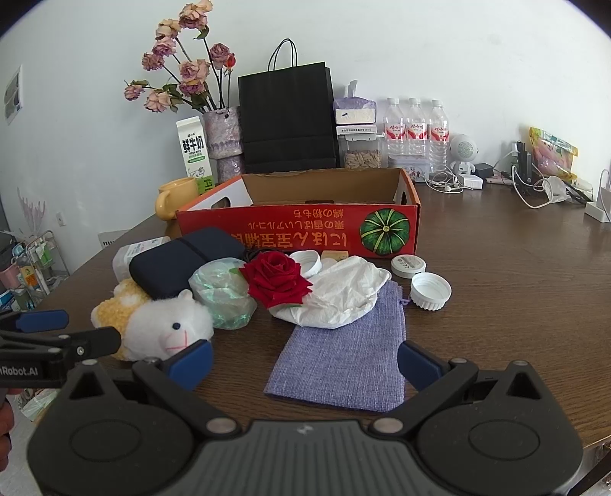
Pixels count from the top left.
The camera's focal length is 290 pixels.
With the gripper opened to 7 cm, will the red fabric rose at x=274, y=277 fit between the fingers?
A: Yes B: No
A
